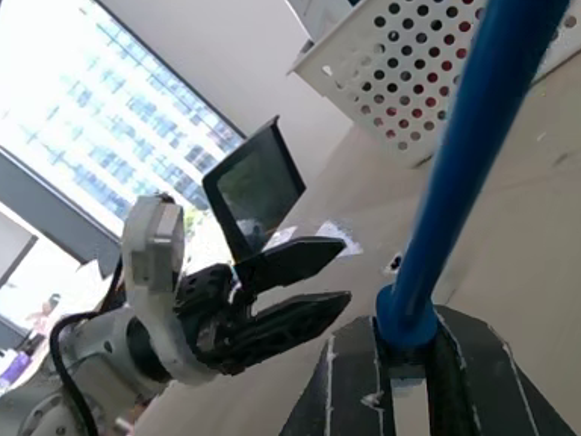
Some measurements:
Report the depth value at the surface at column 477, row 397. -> About 6.7cm
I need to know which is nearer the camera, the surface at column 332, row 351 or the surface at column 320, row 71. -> The surface at column 332, row 351
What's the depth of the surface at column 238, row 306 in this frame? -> About 37.0cm
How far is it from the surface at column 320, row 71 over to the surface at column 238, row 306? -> About 24.7cm
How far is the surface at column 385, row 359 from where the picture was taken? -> About 8.3cm
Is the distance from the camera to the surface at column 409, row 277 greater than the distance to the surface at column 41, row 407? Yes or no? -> No
